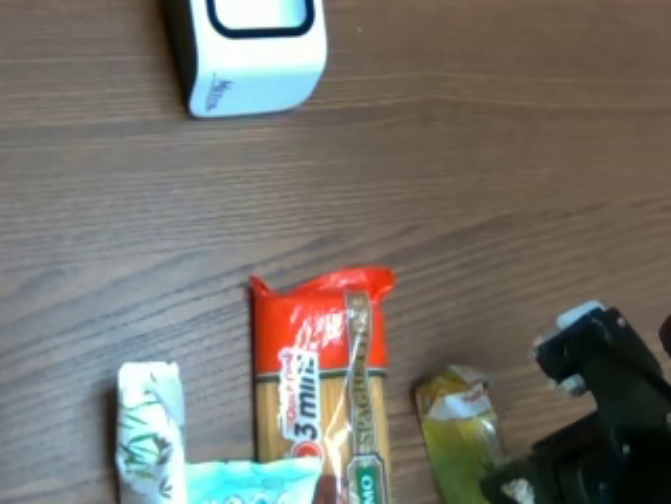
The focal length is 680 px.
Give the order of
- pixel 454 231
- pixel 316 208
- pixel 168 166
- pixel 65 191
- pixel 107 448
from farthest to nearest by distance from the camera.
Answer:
1. pixel 454 231
2. pixel 316 208
3. pixel 168 166
4. pixel 65 191
5. pixel 107 448

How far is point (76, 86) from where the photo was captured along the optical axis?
1.414 ft

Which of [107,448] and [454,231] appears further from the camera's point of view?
[454,231]

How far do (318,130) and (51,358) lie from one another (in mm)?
242

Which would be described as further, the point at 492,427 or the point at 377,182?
the point at 377,182

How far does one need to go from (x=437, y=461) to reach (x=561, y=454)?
12.0 centimetres

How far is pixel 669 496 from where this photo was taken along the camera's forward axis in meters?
0.32

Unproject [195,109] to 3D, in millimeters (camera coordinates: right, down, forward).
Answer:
(-92, -93, 447)

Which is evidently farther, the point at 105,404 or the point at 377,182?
the point at 377,182

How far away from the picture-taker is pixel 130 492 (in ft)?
1.14

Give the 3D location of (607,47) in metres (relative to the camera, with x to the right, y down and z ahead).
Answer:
(0.256, -0.193, 0.657)

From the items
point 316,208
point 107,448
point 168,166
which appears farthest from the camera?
point 316,208

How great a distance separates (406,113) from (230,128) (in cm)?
14.6

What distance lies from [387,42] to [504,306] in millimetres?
226

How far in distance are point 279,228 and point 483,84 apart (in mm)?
234

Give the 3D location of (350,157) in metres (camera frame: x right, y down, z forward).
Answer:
(0.010, -0.068, 0.502)

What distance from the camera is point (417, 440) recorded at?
46.3 cm

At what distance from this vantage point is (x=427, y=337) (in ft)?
1.60

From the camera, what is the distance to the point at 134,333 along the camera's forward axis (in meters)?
0.40

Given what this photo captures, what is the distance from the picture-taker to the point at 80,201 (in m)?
0.41

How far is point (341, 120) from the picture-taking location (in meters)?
0.51

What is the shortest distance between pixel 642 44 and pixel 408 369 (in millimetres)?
429

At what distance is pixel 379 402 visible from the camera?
418mm
